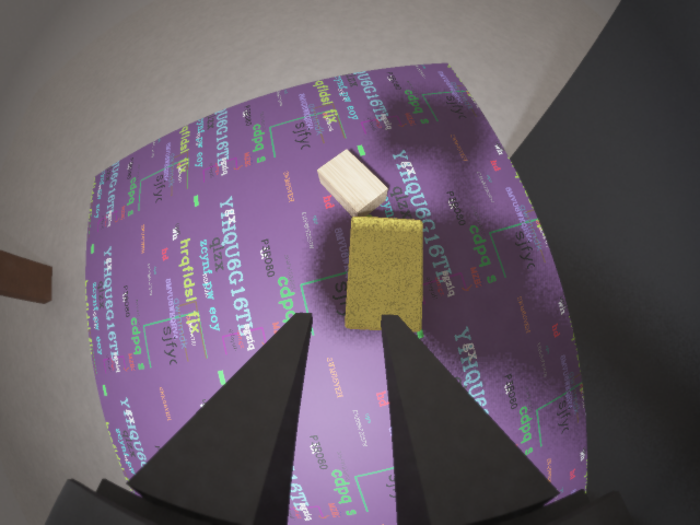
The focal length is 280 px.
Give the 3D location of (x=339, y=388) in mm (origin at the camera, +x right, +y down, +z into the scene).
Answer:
(-9, 112, 232)

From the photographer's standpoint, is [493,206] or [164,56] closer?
[493,206]

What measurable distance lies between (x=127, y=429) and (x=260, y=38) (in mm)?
2119

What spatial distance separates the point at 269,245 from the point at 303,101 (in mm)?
188

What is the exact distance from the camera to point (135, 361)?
9.49 inches

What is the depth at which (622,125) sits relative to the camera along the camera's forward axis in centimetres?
28.6

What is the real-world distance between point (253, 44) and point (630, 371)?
2355 millimetres

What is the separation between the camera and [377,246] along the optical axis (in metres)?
0.218

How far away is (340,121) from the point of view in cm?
29.5

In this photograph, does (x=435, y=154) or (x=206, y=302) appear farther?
(x=435, y=154)

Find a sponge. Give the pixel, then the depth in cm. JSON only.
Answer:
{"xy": [384, 272], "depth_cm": 21.3}

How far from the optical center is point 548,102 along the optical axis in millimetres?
1223

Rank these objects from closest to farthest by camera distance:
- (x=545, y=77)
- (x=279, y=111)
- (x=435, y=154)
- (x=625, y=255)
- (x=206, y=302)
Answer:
1. (x=206, y=302)
2. (x=435, y=154)
3. (x=279, y=111)
4. (x=625, y=255)
5. (x=545, y=77)

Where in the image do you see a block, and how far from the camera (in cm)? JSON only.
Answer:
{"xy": [352, 184], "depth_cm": 24.7}

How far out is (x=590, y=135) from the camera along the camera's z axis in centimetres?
37.6

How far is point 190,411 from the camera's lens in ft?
0.750

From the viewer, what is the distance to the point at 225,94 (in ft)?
4.242

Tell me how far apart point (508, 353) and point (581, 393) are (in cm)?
12.1

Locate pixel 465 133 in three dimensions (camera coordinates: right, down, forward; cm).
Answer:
(13.5, -15.0, 28.6)
